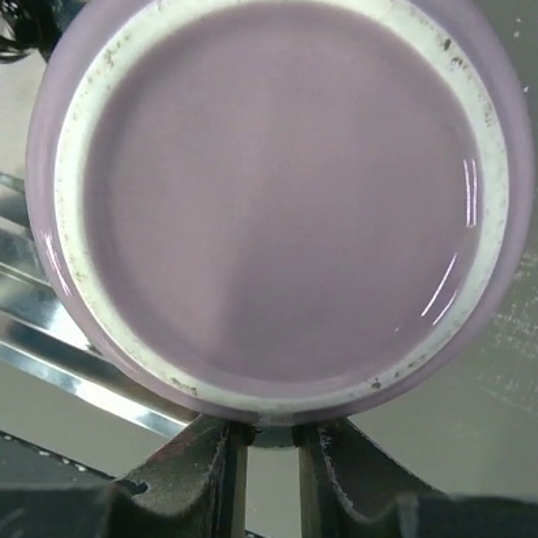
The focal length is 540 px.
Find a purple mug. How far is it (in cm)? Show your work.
Pixel: (281, 169)
Opposite edges: (27, 202), (530, 202)
Size in pixels = 530 - 27 = 503 px
Physical size: about 7.9 cm
Depth = focal length * physical size / size in pixels = 540 * 7.9 / 503 = 8.5 cm
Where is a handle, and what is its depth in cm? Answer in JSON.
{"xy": [29, 17], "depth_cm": 21.9}
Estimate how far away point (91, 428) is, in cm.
28.4
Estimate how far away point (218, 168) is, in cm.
8.0
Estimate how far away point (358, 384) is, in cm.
9.1
